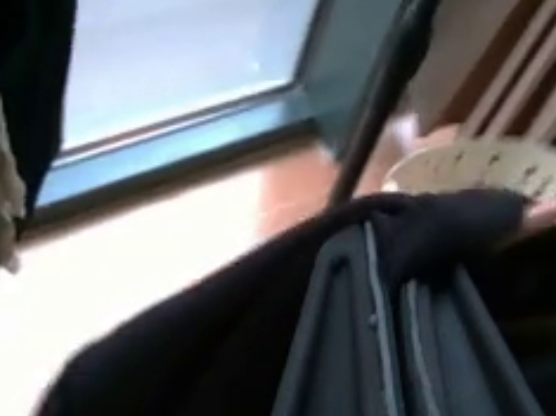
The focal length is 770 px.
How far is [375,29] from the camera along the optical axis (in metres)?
1.174

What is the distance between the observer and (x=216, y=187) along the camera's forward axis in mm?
1506

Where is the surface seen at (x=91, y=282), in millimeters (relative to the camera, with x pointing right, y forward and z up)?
(-319, 1338, -129)

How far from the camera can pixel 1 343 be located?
49.03 inches

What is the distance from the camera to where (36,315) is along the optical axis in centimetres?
128.5

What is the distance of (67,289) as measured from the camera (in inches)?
52.14

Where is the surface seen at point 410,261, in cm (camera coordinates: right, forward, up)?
(1.9, 11.1, -0.8)

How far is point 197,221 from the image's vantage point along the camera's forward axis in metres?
1.457

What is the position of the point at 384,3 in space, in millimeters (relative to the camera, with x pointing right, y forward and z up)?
(154, 1130, 291)

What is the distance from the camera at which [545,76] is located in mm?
1314

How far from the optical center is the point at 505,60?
1.340 m

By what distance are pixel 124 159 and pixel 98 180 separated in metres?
0.064

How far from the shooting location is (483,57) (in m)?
1.343

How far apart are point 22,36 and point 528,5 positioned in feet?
3.520
